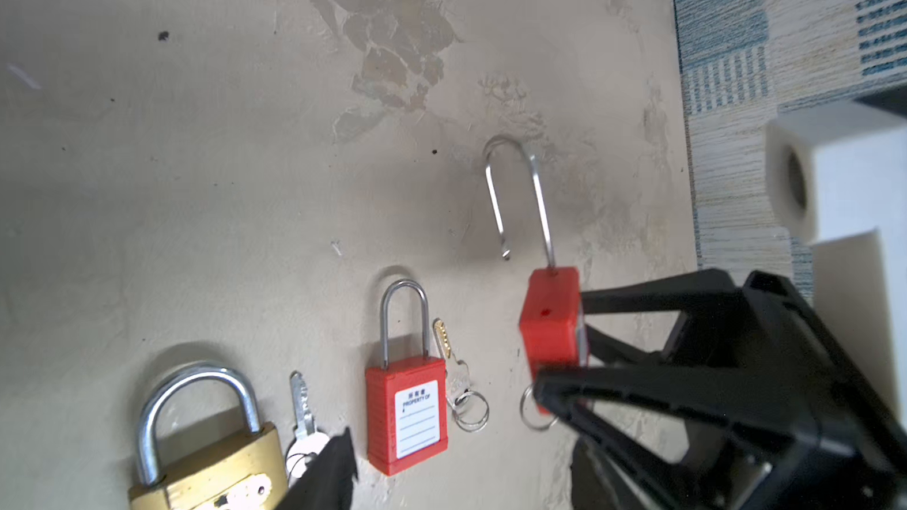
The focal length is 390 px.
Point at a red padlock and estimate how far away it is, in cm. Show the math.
Location: (406, 386)
Opposite edges: (366, 377), (445, 376)
Size in pixels = √((445 - 366)² + (377 - 376)²) = 79 px
Real size ≈ 4.2 cm
Distance = focal length · real size / size in pixels = 390 · 4.2 / 79 = 20.7 cm
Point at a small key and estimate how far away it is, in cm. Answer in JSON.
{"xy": [310, 436], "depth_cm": 18.1}
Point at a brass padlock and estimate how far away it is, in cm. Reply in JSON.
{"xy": [203, 503], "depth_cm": 14.0}
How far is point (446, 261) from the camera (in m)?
0.24
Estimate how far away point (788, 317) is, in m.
0.15
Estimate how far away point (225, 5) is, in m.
0.17
